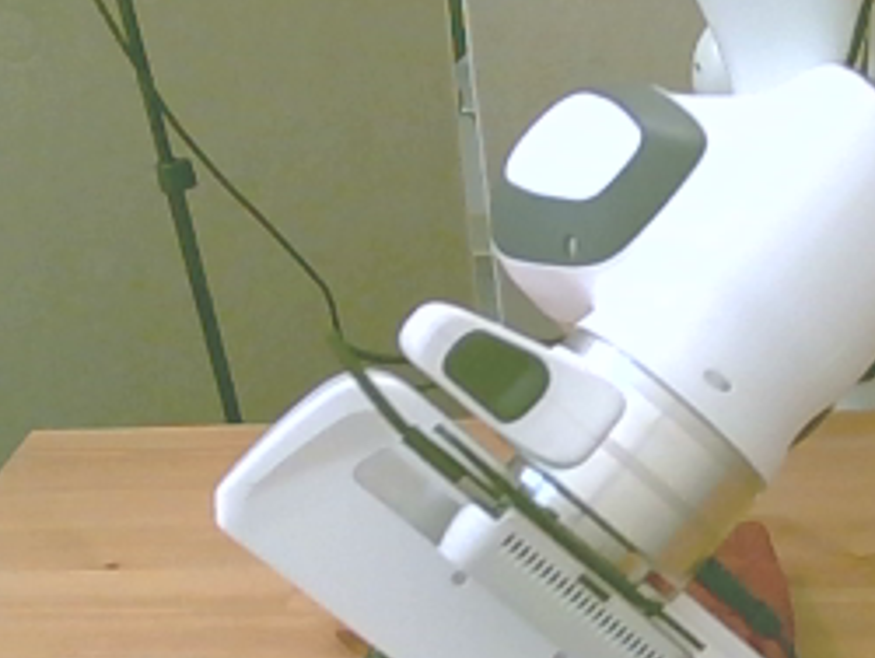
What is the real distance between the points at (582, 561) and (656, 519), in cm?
3.5
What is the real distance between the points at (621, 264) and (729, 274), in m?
0.049
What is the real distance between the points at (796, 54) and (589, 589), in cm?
30.7
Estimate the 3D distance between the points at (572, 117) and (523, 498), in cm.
16.0
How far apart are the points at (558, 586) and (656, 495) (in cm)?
5.2
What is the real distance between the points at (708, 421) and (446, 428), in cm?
8.6
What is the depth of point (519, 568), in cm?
47.1
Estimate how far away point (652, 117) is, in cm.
49.8
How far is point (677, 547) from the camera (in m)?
0.464
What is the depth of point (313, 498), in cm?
44.6
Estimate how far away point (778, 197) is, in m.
0.456
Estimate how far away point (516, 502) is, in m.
0.462
